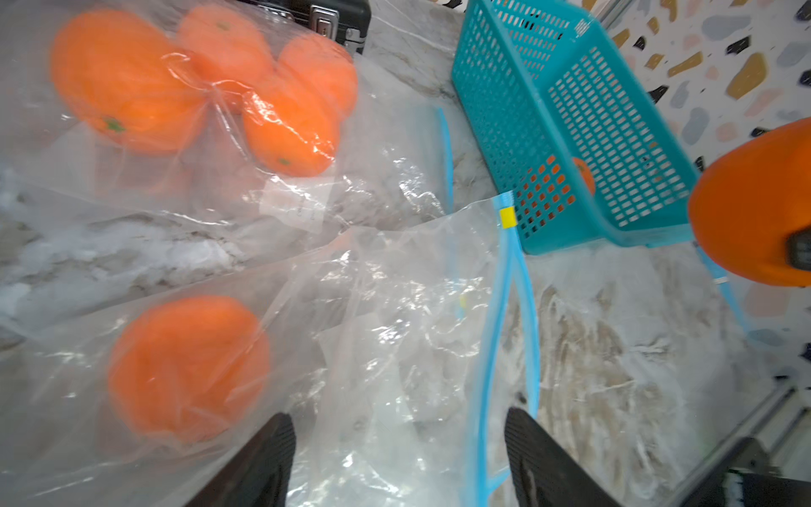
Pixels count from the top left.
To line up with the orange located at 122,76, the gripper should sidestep left.
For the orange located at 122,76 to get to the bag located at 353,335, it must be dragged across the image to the right.
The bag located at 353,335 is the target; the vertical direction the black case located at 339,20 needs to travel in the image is down.
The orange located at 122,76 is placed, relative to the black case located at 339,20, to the left in this shot.
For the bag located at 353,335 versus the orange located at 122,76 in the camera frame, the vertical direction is down.
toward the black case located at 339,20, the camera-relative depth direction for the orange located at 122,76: farther
